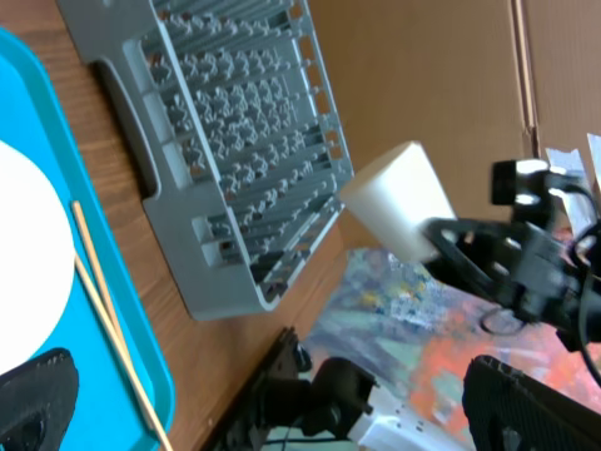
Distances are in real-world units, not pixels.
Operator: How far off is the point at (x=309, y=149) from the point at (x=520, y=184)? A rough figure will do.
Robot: 51 centimeters
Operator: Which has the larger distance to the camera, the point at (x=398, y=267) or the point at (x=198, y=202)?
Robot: the point at (x=398, y=267)
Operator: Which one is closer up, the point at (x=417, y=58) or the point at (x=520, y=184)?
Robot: the point at (x=520, y=184)
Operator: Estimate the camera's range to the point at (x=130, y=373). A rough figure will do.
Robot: 39 centimeters
